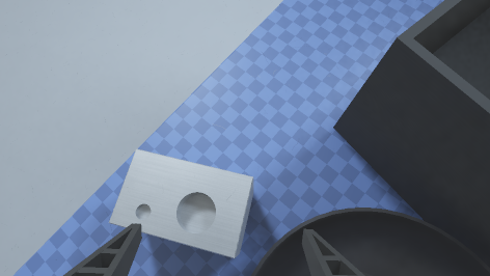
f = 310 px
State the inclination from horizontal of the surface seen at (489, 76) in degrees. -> 0°
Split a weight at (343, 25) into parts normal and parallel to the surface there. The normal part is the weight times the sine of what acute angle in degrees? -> 90°
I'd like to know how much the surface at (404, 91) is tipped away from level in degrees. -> 90°
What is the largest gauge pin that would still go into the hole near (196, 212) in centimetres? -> 2.4 centimetres
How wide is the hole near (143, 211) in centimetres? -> 0.9 centimetres
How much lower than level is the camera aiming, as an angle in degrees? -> 72°
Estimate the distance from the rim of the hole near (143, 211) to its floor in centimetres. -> 0.5 centimetres
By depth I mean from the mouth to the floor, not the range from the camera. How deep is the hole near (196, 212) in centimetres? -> 1.1 centimetres
